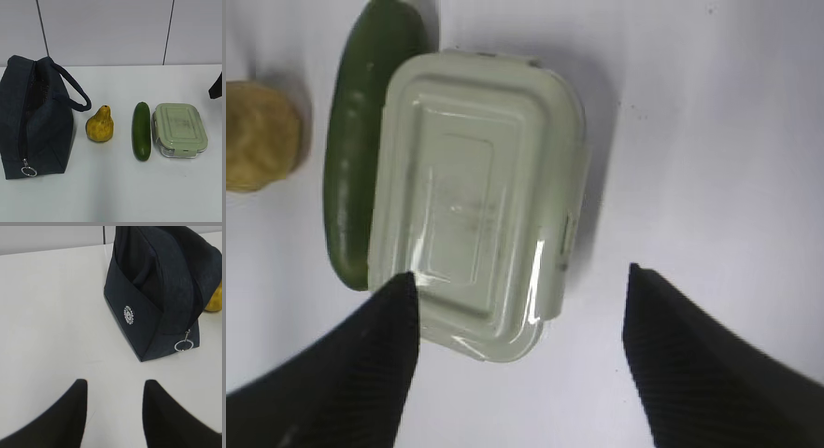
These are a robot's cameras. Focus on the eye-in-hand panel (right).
Work out whether the lunch box at 474,201 or the cucumber at 360,140 is the more distant one. the cucumber
Planning a pinch grasp on the lunch box at 474,201: how wide is it? No need to be exact. approximately 11 cm
